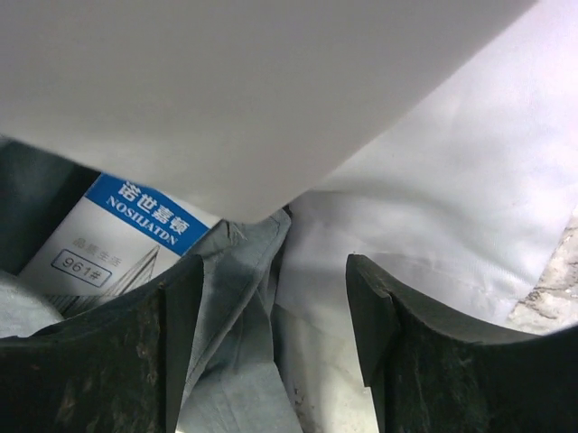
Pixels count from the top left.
How much distance separates the camera from the white shirt at <433, 207>? Roughly is fine. About 15 cm.
How much distance separates the camera from pixel <434, 312>? Roughly is fine. About 8 cm.
How much distance separates the camera from pixel <176, 285>? Roughly is fine. About 11 cm.
How much distance separates the camera from pixel <75, 396>? Roughly is fine. About 6 cm.
How much distance separates the camera from pixel <295, 370>? Roughly is fine. About 20 cm.
